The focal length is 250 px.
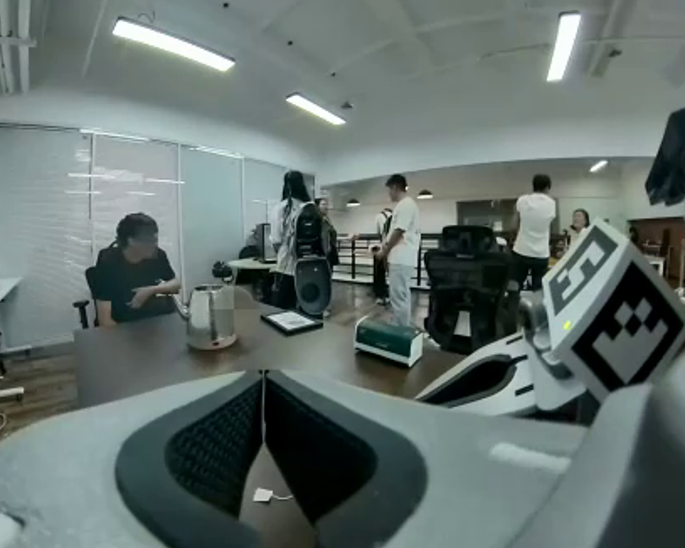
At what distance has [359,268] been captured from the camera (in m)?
5.67

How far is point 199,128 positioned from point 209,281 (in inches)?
89.88

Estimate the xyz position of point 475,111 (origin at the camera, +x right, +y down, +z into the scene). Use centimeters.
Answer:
(242.0, -263.8, 385.0)

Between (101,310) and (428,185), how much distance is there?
17.931ft

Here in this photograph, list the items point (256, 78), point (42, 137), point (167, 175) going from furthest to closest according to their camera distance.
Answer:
point (256, 78) > point (167, 175) > point (42, 137)

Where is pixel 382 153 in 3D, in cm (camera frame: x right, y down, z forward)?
(85.8, -227.5, 469.4)

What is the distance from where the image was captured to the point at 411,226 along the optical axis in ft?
7.98

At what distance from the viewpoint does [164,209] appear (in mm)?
2588

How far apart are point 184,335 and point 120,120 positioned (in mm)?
3082

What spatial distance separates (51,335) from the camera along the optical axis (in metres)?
1.51

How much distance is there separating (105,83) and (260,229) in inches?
107.21

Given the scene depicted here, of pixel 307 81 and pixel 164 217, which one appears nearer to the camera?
pixel 164 217

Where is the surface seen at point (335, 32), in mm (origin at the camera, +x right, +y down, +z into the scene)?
(135, -3242, 2649)

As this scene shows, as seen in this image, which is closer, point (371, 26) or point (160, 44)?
point (160, 44)

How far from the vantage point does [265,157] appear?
13.231ft

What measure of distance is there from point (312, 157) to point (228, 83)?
8.067 ft

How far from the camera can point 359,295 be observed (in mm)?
4572

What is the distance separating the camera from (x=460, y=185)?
469.9 cm

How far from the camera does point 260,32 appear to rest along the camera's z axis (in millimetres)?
2334

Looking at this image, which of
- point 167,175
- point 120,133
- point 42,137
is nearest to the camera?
point 42,137

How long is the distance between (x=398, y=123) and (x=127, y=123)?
4.49m

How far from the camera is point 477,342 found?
63.92 inches

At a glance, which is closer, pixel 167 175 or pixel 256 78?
pixel 167 175
